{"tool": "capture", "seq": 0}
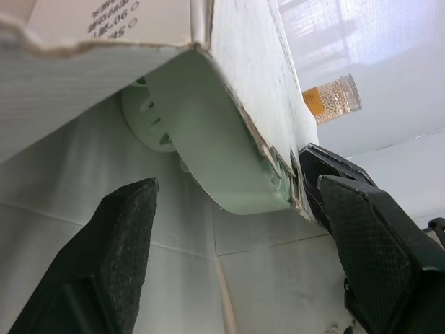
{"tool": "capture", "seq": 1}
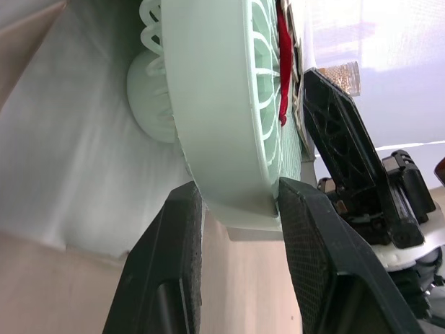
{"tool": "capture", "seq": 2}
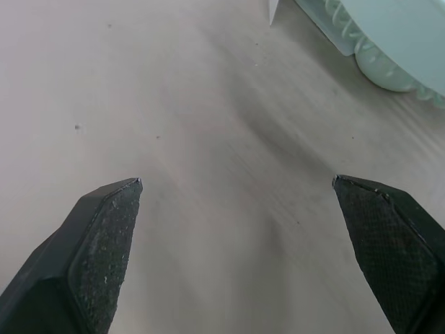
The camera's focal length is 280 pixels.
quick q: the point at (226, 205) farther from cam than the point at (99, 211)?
yes
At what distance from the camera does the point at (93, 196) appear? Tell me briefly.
The depth is 7.7 cm.
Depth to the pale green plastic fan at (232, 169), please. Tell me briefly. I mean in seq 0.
Looks like 8.4 cm.
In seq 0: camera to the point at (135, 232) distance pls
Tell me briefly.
7.6 cm.
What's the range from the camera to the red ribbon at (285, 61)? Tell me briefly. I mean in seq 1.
The depth is 11.8 cm.
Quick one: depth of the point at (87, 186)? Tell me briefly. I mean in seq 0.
12.2 cm.
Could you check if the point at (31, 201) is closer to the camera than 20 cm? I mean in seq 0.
yes
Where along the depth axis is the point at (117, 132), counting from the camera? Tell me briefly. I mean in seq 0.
About 14.7 cm.
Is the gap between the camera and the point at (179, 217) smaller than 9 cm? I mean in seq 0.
no
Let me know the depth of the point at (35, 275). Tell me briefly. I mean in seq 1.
The point at (35, 275) sits about 10.2 cm away.
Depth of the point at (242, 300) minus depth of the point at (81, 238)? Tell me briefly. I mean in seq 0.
The point at (242, 300) sits 11.5 cm further back.
